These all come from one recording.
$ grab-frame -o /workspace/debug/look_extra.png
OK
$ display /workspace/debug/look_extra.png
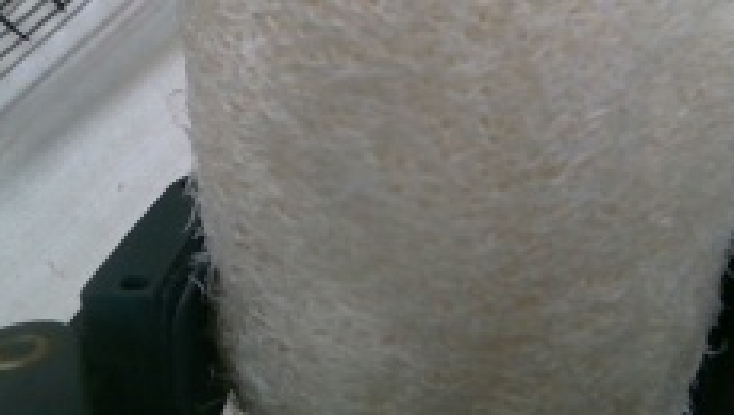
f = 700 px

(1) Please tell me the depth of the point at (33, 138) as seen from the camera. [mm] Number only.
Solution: 198
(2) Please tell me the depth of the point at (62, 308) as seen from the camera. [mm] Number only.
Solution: 200
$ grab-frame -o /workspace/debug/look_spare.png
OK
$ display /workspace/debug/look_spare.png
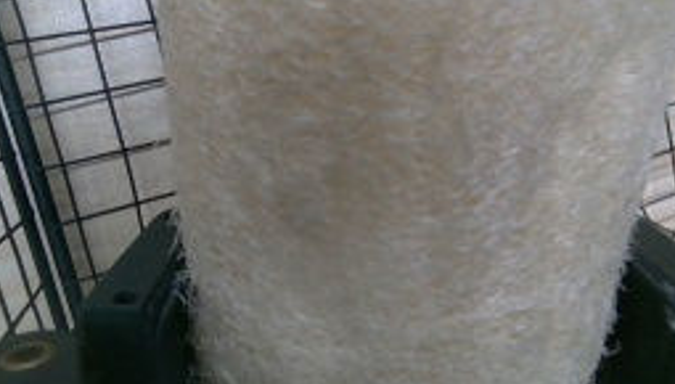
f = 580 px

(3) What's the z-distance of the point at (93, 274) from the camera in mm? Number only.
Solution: 132
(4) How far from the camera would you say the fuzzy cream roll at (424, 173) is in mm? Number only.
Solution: 44
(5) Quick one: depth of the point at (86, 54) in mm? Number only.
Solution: 124
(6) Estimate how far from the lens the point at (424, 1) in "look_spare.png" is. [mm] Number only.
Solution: 41
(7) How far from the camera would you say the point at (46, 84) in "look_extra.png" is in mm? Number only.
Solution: 198
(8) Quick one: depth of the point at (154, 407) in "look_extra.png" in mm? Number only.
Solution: 71
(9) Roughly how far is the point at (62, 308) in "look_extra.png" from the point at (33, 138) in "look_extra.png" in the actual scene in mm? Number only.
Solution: 49
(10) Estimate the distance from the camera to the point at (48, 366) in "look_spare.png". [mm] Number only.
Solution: 65
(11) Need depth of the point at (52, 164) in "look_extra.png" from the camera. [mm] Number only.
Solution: 199
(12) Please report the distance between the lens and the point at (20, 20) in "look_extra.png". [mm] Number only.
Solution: 194
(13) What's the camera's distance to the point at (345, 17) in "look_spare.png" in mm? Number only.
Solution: 42
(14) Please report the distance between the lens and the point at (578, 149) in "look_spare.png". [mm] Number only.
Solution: 49
